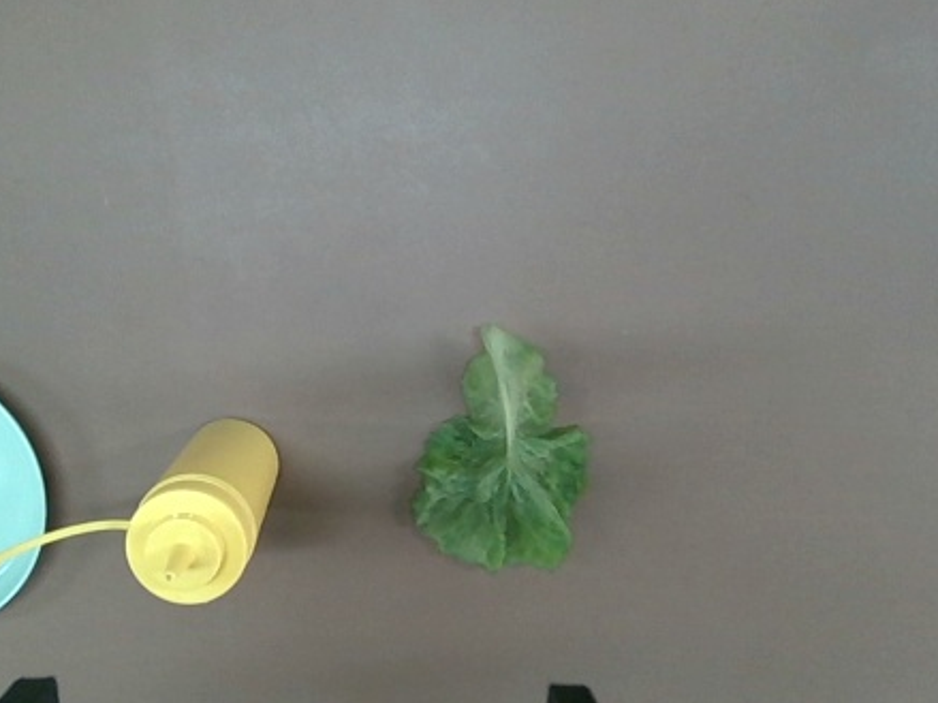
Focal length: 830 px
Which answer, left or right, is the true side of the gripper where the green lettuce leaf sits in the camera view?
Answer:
right
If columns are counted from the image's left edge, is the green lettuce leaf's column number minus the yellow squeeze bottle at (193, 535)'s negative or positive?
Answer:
positive
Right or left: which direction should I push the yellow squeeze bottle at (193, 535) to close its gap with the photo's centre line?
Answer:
right
